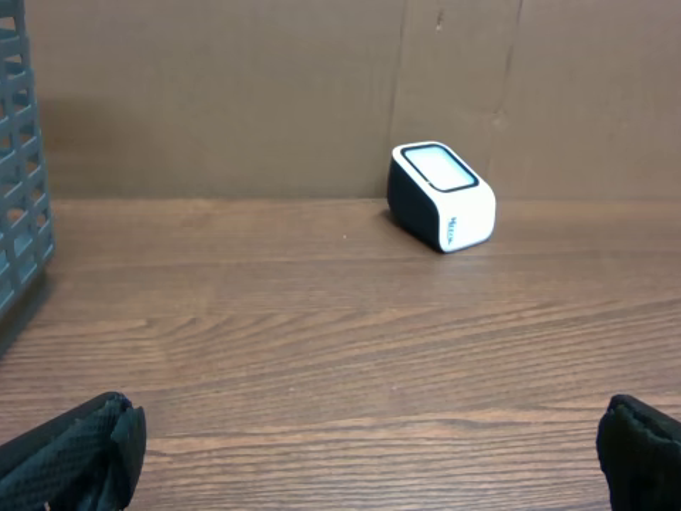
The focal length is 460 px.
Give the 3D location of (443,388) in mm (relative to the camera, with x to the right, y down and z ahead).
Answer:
(76, 98, 337)

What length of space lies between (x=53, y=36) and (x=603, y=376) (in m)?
0.648

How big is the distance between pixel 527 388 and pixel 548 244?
0.261 metres

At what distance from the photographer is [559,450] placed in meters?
0.293

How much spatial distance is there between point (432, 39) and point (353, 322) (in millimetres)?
370

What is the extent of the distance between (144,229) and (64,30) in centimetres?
23.5

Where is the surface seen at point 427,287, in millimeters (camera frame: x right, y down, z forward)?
(86, 32, 452)

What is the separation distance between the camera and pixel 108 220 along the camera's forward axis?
54.5 centimetres

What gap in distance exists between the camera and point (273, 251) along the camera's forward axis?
50.0cm

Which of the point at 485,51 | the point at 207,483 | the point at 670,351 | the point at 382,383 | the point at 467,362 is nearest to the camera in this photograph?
the point at 207,483

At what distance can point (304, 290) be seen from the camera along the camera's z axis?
1.435 feet

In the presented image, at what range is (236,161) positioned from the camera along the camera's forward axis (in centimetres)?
60.7

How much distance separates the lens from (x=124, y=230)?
1.726 ft

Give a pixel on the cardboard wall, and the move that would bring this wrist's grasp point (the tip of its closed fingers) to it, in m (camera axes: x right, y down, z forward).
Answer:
(256,85), offset (-0.104, -0.240, 0.468)

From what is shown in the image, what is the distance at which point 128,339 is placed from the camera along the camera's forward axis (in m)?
0.366

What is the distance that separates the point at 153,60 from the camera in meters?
0.540

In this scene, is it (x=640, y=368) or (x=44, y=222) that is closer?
(x=640, y=368)

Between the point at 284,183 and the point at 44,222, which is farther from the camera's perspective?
the point at 284,183
